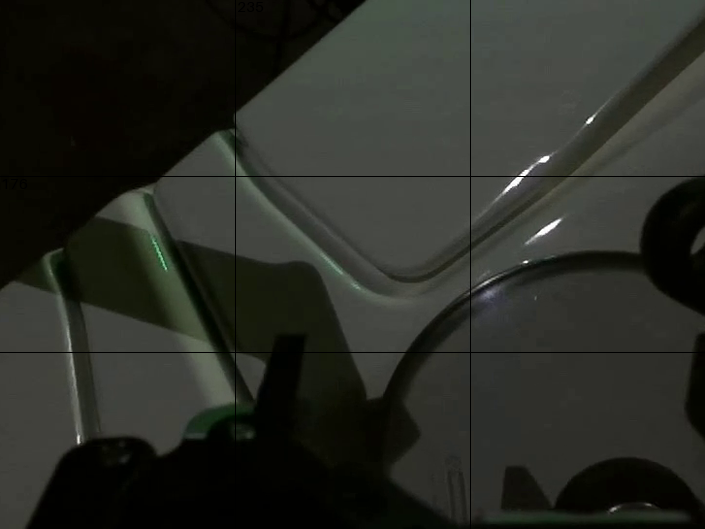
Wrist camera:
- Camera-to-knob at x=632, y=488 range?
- About 9.9 inches.
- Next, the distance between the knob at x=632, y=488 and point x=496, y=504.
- About 3.2 inches.
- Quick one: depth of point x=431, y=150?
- About 12.7 inches.
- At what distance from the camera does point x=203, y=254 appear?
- About 14.5 inches.
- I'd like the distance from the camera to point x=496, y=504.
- About 12.6 inches.
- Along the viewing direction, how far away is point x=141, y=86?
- About 51.6 inches.
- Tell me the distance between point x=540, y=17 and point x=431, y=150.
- About 2.9 inches.
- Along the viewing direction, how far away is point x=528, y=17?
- About 12.4 inches.
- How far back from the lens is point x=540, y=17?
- About 12.3 inches.
